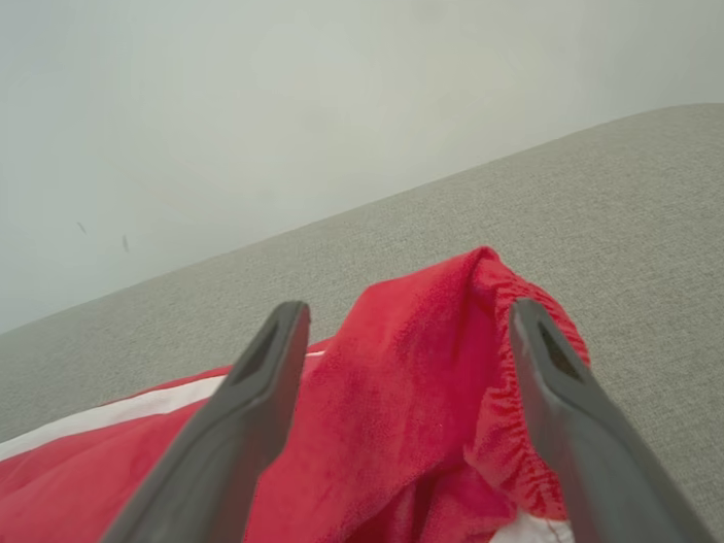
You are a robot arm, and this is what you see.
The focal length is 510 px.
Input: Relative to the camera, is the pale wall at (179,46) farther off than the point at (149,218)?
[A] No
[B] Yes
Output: A
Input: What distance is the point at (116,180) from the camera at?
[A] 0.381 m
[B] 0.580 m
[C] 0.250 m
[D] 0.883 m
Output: B
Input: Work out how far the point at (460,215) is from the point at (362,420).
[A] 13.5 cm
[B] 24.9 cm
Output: B
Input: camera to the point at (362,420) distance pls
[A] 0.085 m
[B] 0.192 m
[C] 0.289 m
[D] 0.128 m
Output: D
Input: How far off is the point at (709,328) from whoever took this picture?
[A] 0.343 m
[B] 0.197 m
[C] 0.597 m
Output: B
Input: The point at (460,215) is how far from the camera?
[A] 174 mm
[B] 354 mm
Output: B
